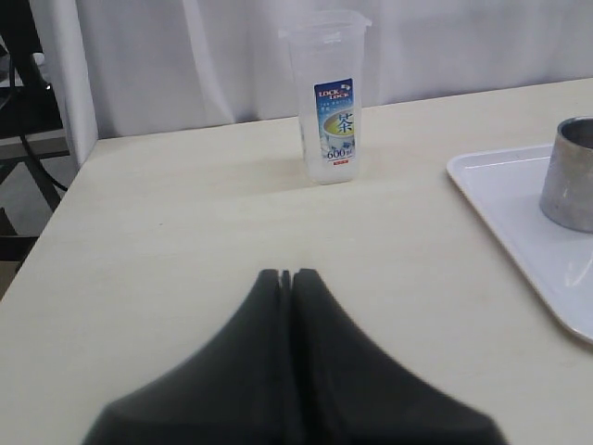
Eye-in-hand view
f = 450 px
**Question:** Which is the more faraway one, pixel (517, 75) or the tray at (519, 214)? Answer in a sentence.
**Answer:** Of the two, pixel (517, 75) and the tray at (519, 214), the farther is pixel (517, 75).

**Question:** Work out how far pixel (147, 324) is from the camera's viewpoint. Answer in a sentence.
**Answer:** Pixel (147, 324) appears at a camera distance of 36.2 cm.

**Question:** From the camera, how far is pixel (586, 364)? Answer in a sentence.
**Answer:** From where the picture was taken, pixel (586, 364) is about 29.6 cm away.

